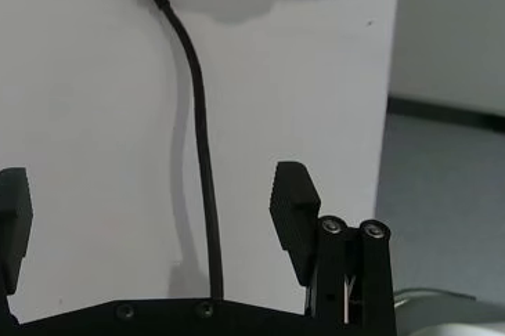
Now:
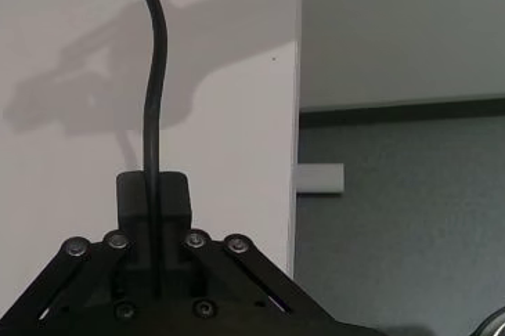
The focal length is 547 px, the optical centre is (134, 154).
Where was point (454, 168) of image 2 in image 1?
[388, 159]
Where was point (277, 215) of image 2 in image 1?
[364, 186]
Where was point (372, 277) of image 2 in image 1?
hidden
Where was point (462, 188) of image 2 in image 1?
[390, 180]
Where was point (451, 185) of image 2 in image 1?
[381, 175]
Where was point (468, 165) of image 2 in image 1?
[400, 160]
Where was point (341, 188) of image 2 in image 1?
hidden
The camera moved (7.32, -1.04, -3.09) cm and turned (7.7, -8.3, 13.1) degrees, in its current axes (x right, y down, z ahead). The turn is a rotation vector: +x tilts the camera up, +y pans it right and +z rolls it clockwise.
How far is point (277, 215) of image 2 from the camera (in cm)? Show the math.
In image 1: (364, 186)
Lens distortion: small
Corrected for the turn = (364, 186) rotated by (-7.7, 8.3, -13.1) degrees = (477, 198)
Shift in x = 477 - 277 = 200 px
Pixels from centre = 477 - 134 = 343 px
Depth = (focal length * move right - pixels from centre * move ahead) / shift = (547 * 7.32 - 343 * (-3.09)) / 200 = (4004.04 - (-1059.87)) / 200 = 5063.91 / 200 = 25.3 cm
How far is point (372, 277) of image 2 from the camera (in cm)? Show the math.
In image 1: hidden, so can't triangulate
Depth ~ 119.7 cm
